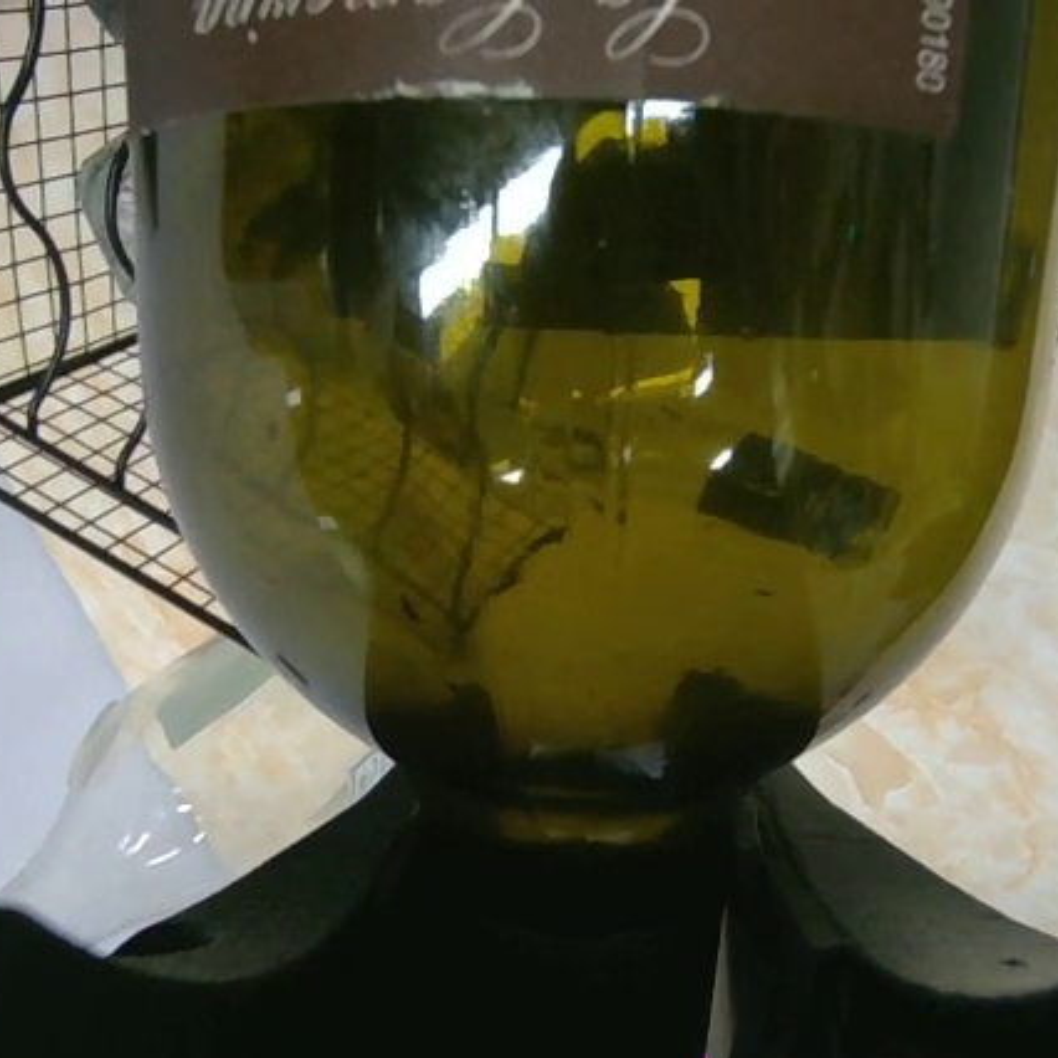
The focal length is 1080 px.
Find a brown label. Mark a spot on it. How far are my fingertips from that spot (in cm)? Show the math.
Where the fingertips would meet: pixel (596, 736), depth ≈ 14.9 cm
Brown label: pixel (838, 60), depth ≈ 7.2 cm
Forward = object depth - fingertip depth = 7.2 - 14.9 = -7.7 cm
Right of the fingertips ≈ 1.6 cm
Down from the fingertips ≈ -5.6 cm
Total distance = √(forward² + right² + down²) = √((-7.7)² + 1.6² + (-5.6)²) = 9.7 cm
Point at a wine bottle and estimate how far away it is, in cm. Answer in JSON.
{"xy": [604, 262], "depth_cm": 7.4}
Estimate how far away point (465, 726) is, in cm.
9.1
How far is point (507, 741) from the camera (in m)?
0.090
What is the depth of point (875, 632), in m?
0.090
